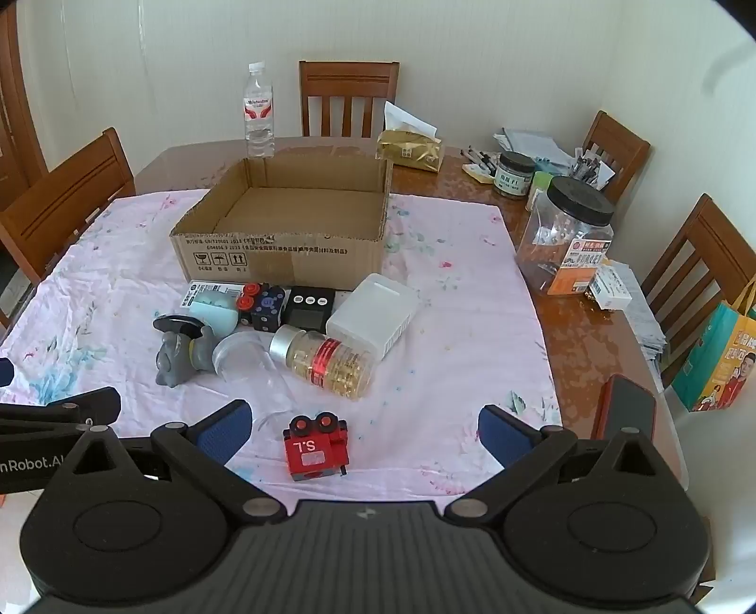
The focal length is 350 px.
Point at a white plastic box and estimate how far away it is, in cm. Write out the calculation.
Pixel: (382, 305)
Edge pixels: (347, 297), (401, 332)
Apparent size = sqrt((401 - 347)**2 + (332 - 297)**2) = 64 px
True size ~ 6.4 cm
Distance = focal length * true size / apparent size = 350 * 6.4 / 64 = 35.0 cm
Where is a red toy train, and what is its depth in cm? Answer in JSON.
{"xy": [316, 444], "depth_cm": 26.0}
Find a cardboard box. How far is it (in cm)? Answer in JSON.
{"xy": [284, 218], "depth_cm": 48.8}
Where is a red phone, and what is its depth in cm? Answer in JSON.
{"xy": [626, 404], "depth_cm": 30.3}
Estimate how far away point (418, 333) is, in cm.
37.2
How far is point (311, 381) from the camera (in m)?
0.306
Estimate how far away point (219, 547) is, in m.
0.043
